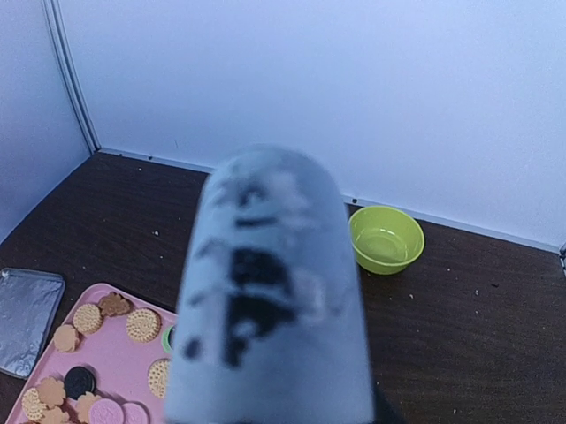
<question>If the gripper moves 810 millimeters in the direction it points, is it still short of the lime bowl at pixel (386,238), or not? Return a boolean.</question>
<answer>False</answer>
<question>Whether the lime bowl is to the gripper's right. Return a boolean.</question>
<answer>True</answer>
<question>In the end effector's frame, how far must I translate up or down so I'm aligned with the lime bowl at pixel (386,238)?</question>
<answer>Down 132 millimeters</answer>
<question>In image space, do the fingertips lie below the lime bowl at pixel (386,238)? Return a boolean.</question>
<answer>True</answer>
